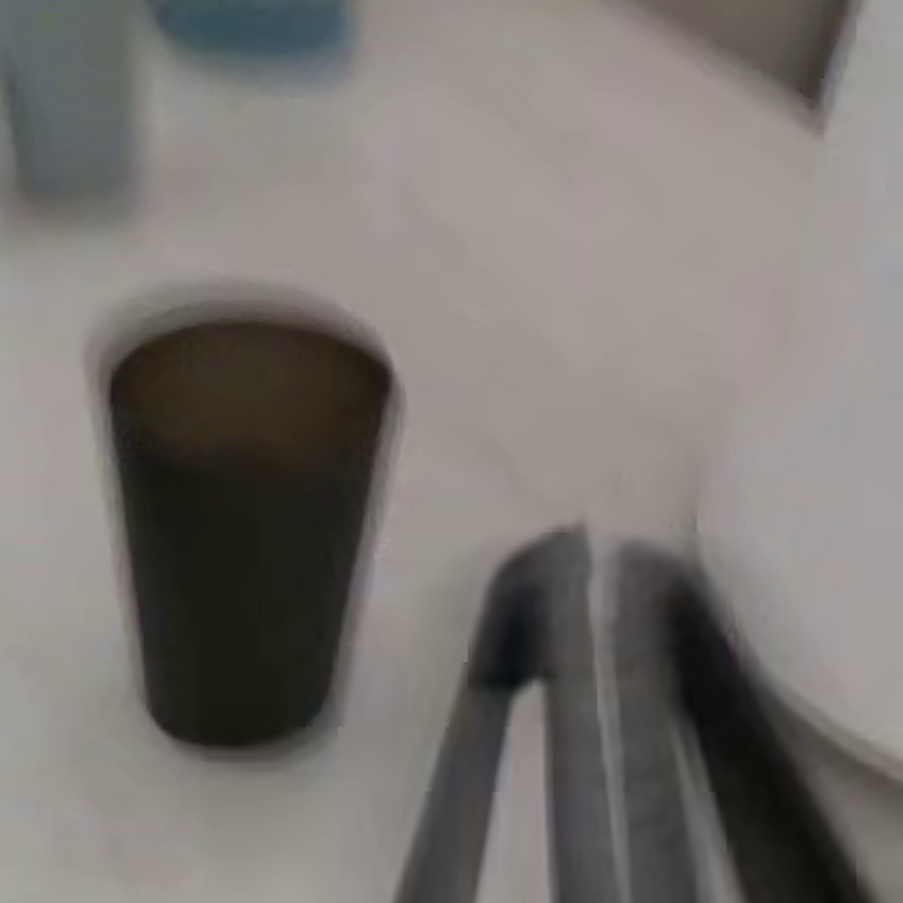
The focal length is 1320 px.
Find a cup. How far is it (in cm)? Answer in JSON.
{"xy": [248, 523], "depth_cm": 33.2}
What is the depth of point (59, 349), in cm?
55.4
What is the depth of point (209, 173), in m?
0.699
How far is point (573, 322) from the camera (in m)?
0.628
